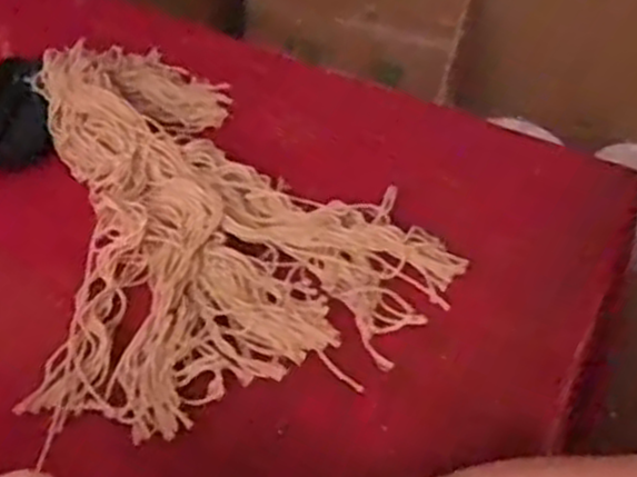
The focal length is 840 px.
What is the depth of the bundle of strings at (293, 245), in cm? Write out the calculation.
Opposite edges: (16, 412), (466, 263)
Real span ≈ 29.6 cm
Apparent span = √((466 - 16)² + (412 - 263)²) = 474 px
Distance from the camera = focal length · real span / apparent span = 840 · 29.6 / 474 = 52.5 cm
